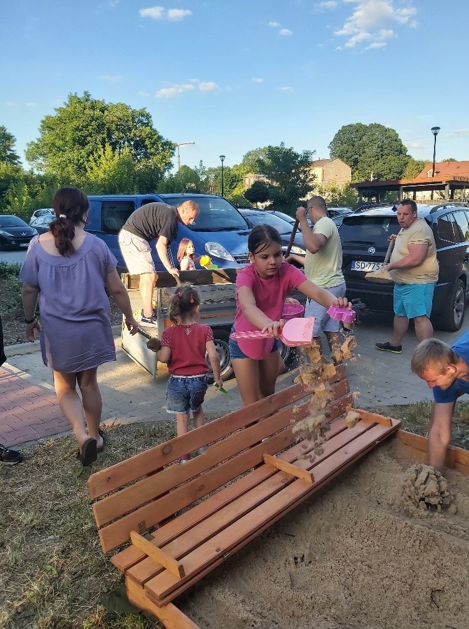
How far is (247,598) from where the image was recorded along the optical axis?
7.28ft

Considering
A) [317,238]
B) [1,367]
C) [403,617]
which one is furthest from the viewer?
[1,367]

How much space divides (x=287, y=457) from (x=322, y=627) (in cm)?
113

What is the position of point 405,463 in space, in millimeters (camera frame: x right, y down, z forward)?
(1220, 1060, 3387)

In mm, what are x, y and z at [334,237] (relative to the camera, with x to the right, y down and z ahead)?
(1078, -830, 5121)

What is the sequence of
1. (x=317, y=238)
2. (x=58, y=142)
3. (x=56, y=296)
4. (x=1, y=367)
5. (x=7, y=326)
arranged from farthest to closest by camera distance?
(x=58, y=142) > (x=7, y=326) > (x=1, y=367) > (x=317, y=238) > (x=56, y=296)

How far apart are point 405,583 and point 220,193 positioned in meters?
44.4

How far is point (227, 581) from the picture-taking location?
7.65ft

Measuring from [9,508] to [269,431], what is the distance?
1762 millimetres

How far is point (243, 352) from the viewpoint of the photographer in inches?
127

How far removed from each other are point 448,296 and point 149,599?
647 cm

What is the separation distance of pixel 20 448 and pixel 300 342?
273 centimetres

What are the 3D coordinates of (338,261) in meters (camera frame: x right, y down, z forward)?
(1.13, -0.57, 5.17)

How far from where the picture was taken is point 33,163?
5612 centimetres

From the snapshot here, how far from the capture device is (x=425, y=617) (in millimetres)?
2158

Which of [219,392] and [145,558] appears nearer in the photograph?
[145,558]

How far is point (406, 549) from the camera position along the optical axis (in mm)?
2527

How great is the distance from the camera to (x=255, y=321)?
276cm

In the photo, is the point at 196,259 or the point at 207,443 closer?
the point at 207,443

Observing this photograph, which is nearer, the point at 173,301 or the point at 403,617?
the point at 403,617

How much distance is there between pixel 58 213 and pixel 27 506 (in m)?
1.96

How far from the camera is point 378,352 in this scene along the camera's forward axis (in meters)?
6.32

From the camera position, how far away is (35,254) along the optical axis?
128 inches
